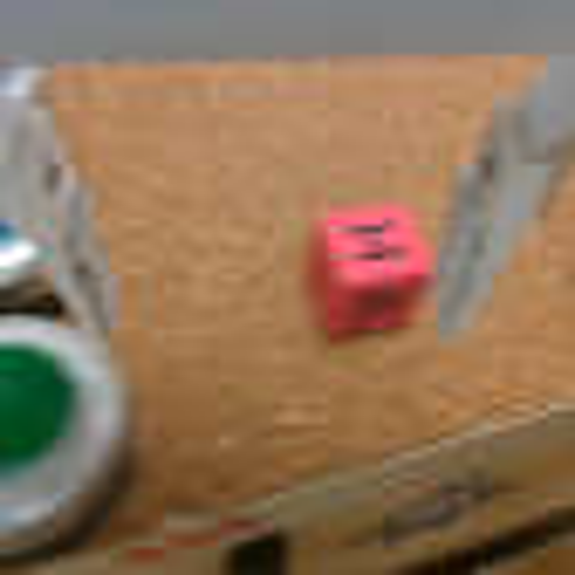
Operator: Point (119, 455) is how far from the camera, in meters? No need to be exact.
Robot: 0.21 m
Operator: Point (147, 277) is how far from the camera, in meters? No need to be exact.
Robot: 0.28 m
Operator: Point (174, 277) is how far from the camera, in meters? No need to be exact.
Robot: 0.28 m
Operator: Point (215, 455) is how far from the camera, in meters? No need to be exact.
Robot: 0.24 m
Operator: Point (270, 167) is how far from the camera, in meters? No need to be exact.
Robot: 0.32 m
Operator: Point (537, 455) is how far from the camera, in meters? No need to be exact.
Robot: 0.32 m
